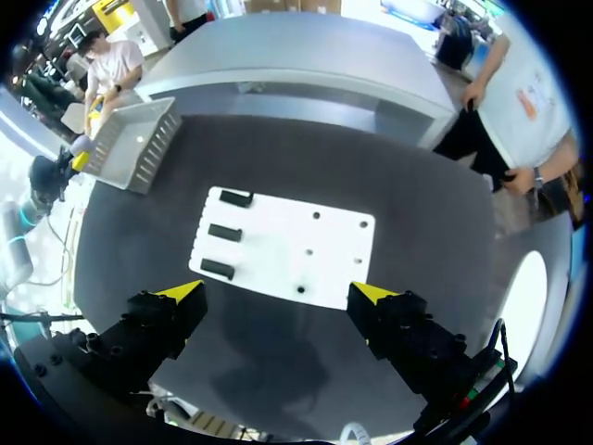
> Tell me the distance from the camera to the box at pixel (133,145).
I'd estimate 41.8 cm.
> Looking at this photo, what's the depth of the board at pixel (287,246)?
About 30.7 cm from the camera.
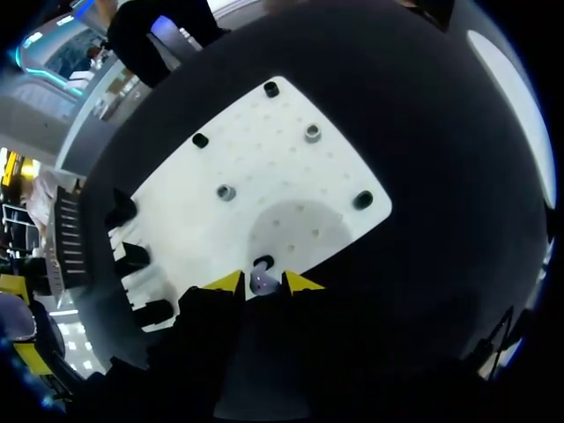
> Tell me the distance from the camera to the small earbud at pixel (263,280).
I'd estimate 9.6 cm.
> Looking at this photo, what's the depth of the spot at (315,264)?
About 12.0 cm from the camera.
